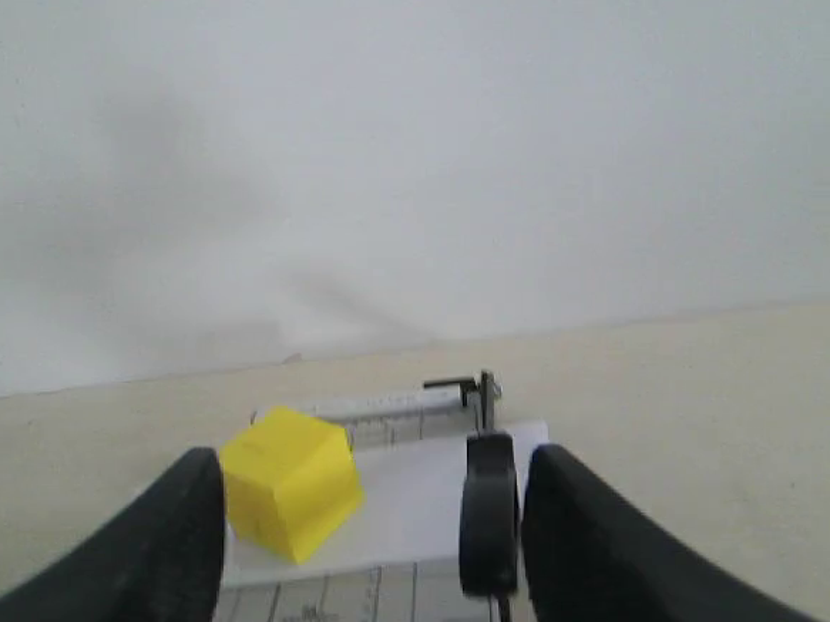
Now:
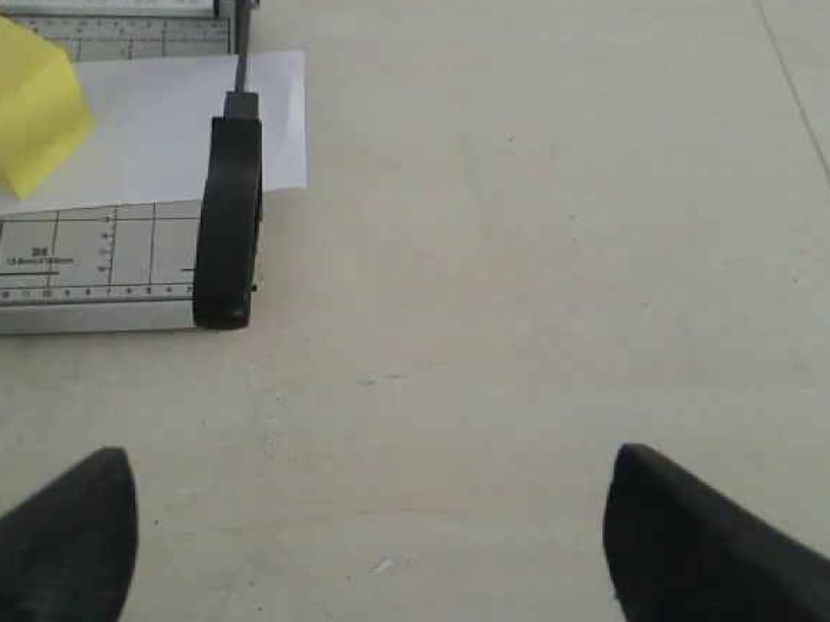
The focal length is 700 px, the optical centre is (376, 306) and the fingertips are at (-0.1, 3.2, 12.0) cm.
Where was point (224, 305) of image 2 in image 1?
[491, 568]
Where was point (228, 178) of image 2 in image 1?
[485, 482]
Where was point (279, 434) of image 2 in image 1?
out of view
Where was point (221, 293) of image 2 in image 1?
[487, 560]
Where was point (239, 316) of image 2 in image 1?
[506, 580]
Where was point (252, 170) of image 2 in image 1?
[507, 474]
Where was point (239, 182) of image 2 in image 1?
[496, 484]
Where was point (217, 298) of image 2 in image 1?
[483, 563]
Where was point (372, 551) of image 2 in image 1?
out of view
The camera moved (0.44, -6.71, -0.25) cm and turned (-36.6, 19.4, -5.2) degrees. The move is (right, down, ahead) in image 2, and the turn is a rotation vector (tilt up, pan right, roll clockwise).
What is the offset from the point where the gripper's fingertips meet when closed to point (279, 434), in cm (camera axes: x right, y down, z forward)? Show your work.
Same point in image 1: out of view, so can't triangulate
Depth ≈ 37.7 cm
Right of the camera = (x − centre x) × depth ÷ focal length = (279 − 376) × 37.7 ÷ 700 = -5.2 cm
Down from the camera = (y − centre y) × depth ÷ focal length = (434 − 306) × 37.7 ÷ 700 = 6.9 cm
Offset = (right, down, depth) − fingertips = (-5.2, 6.9, 37.7) − (-0.1, 3.2, 12.0) = (-5.1, 3.7, 25.7) cm
Between the fingers? no
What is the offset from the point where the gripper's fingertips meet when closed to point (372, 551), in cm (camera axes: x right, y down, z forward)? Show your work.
Same point in image 1: out of view, so can't triangulate
Depth ≈ 35.5 cm
Right of the camera = (x − centre x) × depth ÷ focal length = (372 − 376) × 35.5 ÷ 700 = -0.2 cm
Down from the camera = (y − centre y) × depth ÷ focal length = (551 − 306) × 35.5 ÷ 700 = 12.4 cm
Offset = (right, down, depth) − fingertips = (-0.2, 12.4, 35.5) − (-0.1, 3.2, 12.0) = (-0.1, 9.2, 23.5) cm
Between the fingers? no
